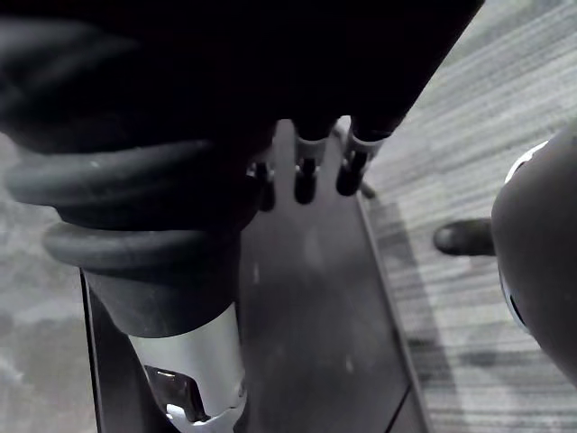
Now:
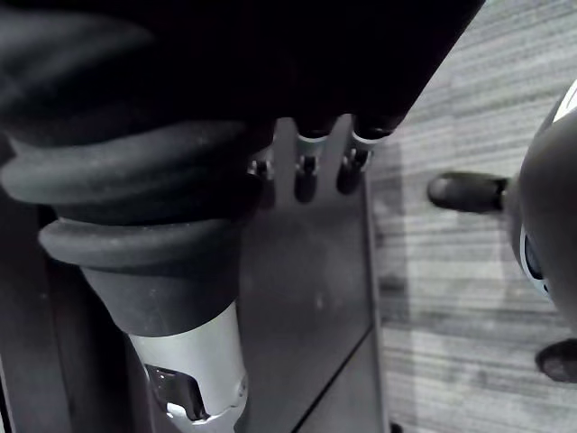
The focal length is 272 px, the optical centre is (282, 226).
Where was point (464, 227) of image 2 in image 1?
[479, 270]
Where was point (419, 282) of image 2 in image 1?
[450, 331]
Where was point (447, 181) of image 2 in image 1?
[451, 230]
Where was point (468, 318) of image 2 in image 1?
[510, 365]
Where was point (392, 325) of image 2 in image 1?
[434, 383]
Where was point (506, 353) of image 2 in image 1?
[558, 396]
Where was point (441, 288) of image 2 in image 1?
[474, 335]
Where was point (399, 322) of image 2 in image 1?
[441, 378]
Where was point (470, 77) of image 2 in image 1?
[446, 139]
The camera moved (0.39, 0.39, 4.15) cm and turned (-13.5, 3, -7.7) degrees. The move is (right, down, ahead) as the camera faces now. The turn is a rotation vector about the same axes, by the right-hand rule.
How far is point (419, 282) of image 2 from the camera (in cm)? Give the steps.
In image 1: (450, 331)
Lens distortion: small
Without the rotation = (450, 331) rotated by (13.5, -3, 7.7) degrees = (411, 279)
Shift in x = 411 - 419 = -8 px, too small to triangulate
Estimated depth ~ 55.4 cm
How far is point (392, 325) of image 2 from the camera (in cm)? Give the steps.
In image 1: (434, 383)
Lens distortion: small
Without the rotation = (434, 383) rotated by (13.5, -3, 7.7) degrees = (386, 319)
Shift in x = 386 - 392 = -6 px, too small to triangulate
Estimated depth ~ 59.3 cm
